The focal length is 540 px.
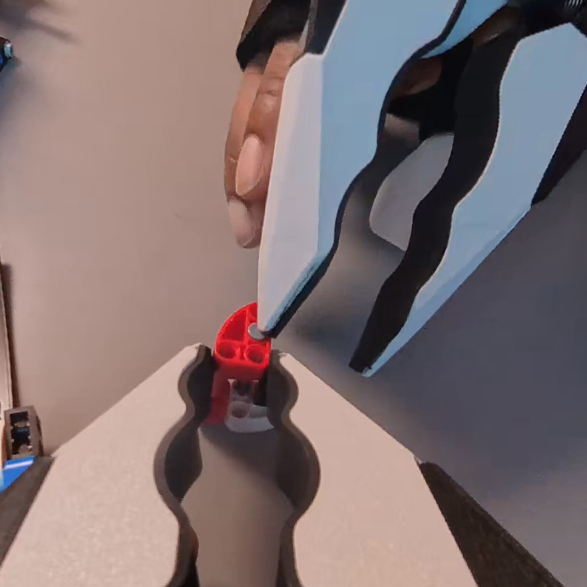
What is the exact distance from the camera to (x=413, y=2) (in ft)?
0.47

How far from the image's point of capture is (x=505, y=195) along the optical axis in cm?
16.1

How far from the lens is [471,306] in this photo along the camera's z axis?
8.82 inches

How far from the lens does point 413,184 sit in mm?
193

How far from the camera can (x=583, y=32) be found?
16.5cm

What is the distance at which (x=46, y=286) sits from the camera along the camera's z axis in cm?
18.6

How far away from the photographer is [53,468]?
0.09 metres

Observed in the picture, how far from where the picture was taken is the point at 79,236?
20.2 cm

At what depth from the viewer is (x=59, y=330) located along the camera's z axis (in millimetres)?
177
